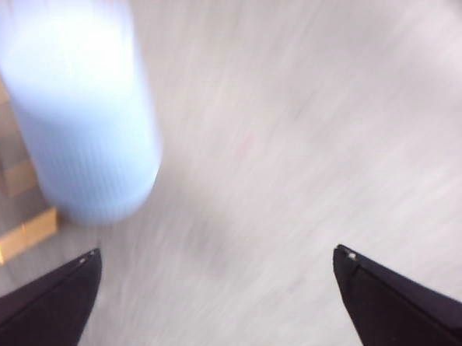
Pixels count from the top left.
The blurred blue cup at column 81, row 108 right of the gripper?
no
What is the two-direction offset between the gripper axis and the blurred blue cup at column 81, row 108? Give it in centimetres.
6 cm left, 5 cm up
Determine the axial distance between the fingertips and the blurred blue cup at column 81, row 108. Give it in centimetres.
4 cm
